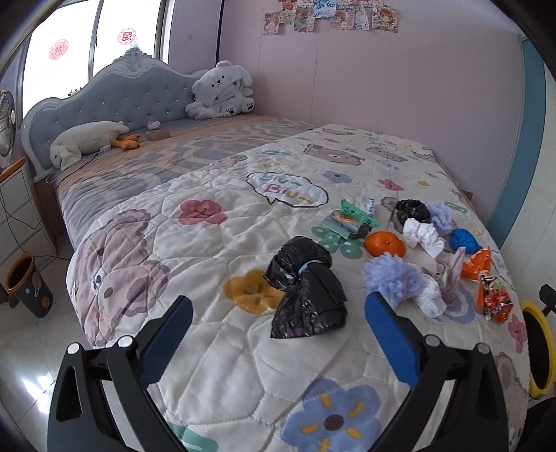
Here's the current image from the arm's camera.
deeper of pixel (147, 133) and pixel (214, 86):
pixel (214, 86)
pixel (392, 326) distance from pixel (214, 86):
210 cm
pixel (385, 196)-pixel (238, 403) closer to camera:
pixel (238, 403)
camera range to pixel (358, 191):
49 cm
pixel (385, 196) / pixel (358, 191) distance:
7 cm
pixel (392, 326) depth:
8 cm
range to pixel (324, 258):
24 cm
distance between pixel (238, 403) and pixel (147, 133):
147 cm
